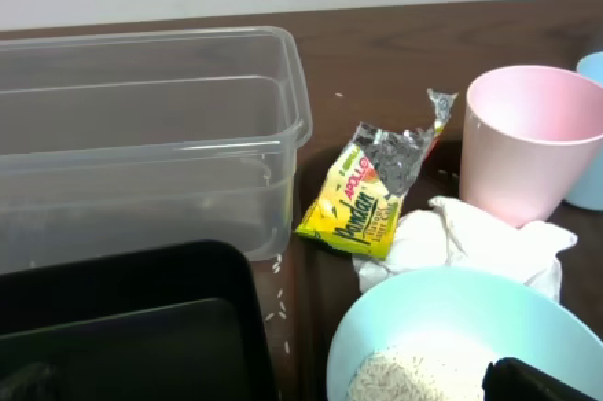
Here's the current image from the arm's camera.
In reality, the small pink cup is 7 centimeters wide.
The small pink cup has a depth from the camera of 28 centimeters.
